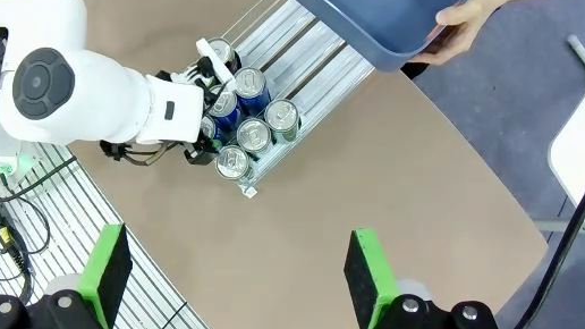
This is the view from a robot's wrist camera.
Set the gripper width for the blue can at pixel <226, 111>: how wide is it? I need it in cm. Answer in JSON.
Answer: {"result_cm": 4.6}
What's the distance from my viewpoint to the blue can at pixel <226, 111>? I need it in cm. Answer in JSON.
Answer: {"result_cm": 62.8}
